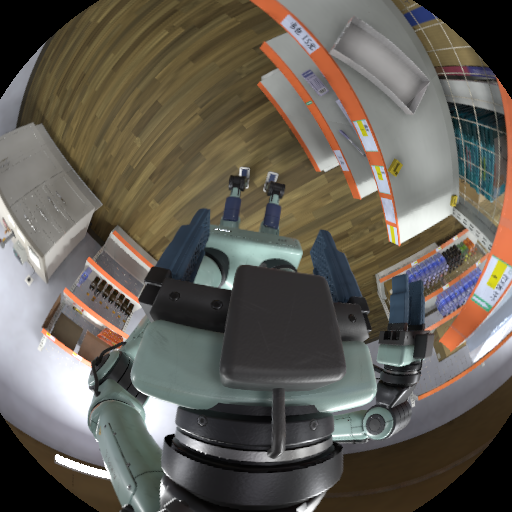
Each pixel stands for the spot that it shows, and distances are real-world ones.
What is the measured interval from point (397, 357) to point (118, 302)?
1870 mm

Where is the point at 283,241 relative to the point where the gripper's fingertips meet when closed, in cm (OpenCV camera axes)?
(8.7, -2.8, 45.8)

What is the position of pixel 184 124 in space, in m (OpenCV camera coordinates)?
(-0.496, -0.912, 0.954)

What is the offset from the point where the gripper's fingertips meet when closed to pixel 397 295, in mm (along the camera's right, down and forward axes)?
(201, 80, 48)

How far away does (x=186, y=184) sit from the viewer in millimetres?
1264

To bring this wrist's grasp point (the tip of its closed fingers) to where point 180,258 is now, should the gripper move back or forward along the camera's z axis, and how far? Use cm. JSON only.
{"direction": "back", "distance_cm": 6.0}

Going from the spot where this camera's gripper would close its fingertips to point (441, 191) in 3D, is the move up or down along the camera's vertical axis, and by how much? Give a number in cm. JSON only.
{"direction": "up", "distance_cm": 15.7}

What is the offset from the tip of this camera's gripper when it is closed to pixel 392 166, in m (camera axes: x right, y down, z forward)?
(0.286, -0.170, 0.120)

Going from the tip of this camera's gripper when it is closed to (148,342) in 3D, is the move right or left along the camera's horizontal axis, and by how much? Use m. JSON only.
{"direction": "left", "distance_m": 0.044}

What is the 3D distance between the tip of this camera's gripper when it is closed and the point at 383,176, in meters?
0.360

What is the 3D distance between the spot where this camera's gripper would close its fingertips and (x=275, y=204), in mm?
690

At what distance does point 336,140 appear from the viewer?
515 millimetres

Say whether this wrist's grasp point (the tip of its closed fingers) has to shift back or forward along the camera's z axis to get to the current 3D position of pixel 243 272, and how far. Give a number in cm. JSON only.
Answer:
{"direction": "back", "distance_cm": 10.3}

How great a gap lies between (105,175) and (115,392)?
1857 mm

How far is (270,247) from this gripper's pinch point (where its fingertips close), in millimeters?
427

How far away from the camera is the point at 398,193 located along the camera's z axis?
32.2 cm

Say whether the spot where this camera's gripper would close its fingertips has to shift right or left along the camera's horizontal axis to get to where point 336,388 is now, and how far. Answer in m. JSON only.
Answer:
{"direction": "right", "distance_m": 0.021}

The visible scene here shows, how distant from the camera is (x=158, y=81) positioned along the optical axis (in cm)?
70.2

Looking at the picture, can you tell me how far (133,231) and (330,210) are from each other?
1.896m

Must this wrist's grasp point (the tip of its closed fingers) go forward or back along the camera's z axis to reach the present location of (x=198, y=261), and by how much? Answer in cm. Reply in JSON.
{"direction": "back", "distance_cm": 2.8}
